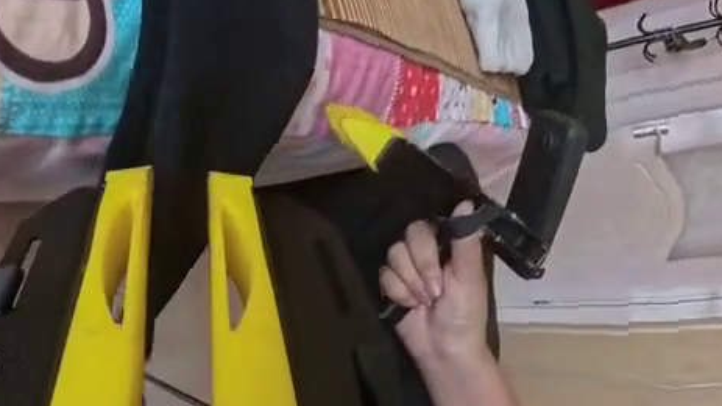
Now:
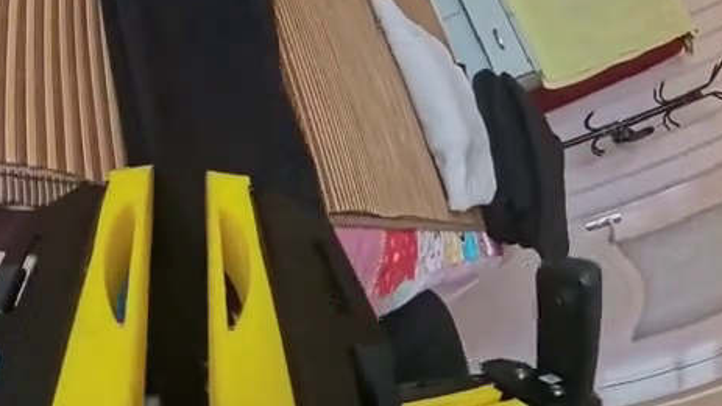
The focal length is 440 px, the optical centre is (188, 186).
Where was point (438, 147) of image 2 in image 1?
[470, 4]
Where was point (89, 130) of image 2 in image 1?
out of view
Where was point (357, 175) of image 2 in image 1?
out of view
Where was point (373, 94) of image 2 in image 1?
out of view
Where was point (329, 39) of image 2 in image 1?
out of view
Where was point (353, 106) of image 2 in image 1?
out of view
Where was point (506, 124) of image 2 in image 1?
out of view
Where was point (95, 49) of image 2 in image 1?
out of view
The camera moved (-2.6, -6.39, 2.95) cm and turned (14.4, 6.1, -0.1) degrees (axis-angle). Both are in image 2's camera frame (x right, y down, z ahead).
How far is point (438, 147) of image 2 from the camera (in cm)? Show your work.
Match in image 1: (470, 4)
Lens distortion: too large to triangulate
Estimated depth ≈ 61.0 cm
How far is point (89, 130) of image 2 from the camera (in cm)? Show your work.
Match in image 1: out of view, so can't triangulate
Estimated depth ≈ 18.9 cm
